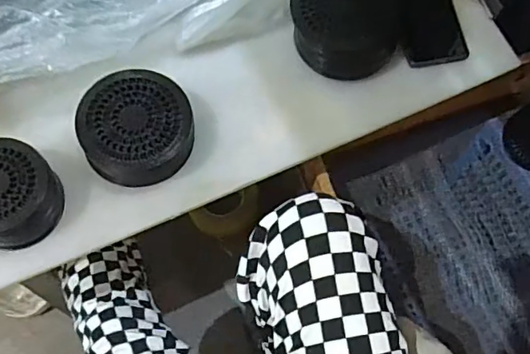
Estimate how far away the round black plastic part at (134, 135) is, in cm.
55.9
